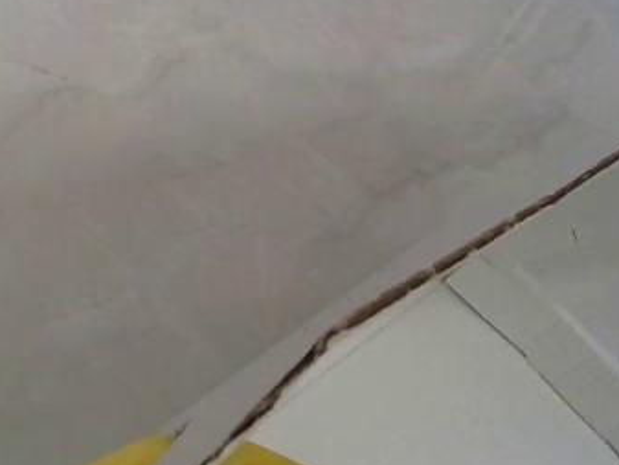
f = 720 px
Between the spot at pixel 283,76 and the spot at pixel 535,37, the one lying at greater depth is the spot at pixel 535,37.
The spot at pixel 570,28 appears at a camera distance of 47.1 centimetres.
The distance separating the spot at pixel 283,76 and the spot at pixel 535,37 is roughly 18.1 centimetres.
